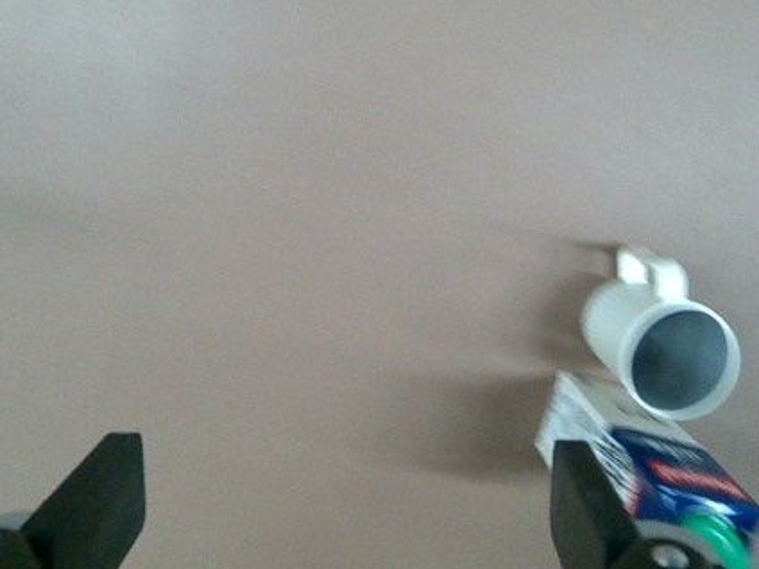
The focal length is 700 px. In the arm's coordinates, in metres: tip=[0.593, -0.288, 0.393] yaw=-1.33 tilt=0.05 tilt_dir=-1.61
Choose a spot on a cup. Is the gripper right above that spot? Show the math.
Cup: at (666, 346)
Where the gripper would land: (356, 242)
Gap right in the picture ~ 0.242 m
Gap up in the picture ~ -0.083 m
Picture right, in the arm's axes = (cos(yaw), sin(yaw)) = (cos(-1.33), sin(-1.33)) = (0.238, -0.971)
Picture up, in the arm's axes = (-sin(yaw), cos(yaw)) = (0.971, 0.238)
Move = gap right * picture right + gap up * picture up = 0.242 * (0.238, -0.971) + (-0.083) * (0.971, 0.238) = (-0.023, -0.255) m
New position = tip + move = (0.593, -0.288) + (-0.023, -0.255) = (0.570, -0.543) m
Distance to move = sqrt((-0.023)**2 + (-0.255)**2) = 0.256 m
Lined up (within 0.02 m)? 0.256 >= 0.02, so no
